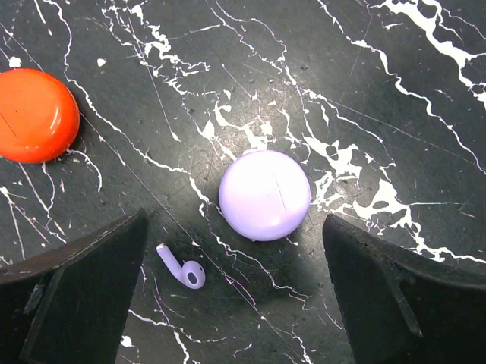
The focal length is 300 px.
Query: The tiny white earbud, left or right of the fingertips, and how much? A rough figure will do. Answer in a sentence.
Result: For the fingers to line up with the tiny white earbud, the hand should shift 2 centimeters to the left.
